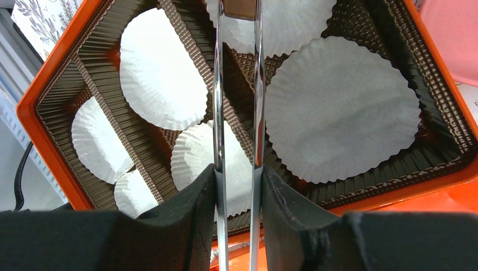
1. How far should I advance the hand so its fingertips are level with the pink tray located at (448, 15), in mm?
Roughly 55 millimetres.
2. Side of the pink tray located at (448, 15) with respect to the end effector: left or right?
Right.
